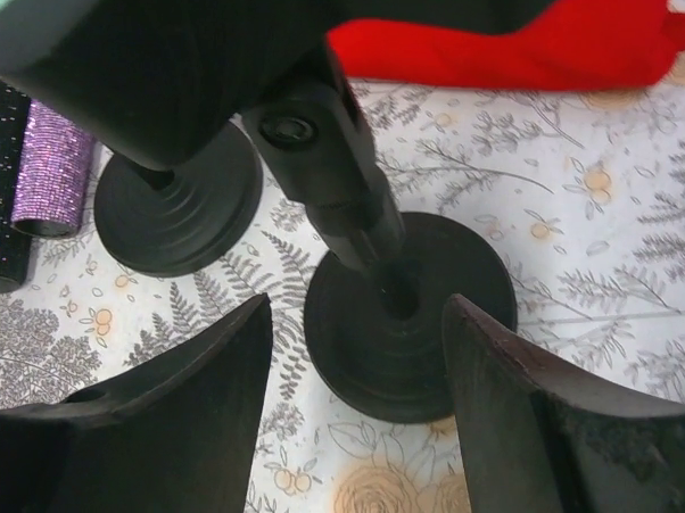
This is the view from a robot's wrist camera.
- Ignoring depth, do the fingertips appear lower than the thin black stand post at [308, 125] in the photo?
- Yes.
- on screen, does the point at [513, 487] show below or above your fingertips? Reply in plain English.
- In the image, the point at [513, 487] is below the fingertips.
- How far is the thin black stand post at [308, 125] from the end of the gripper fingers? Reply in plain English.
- From the fingertips, the distance to the thin black stand post at [308, 125] comes to 6.8 cm.
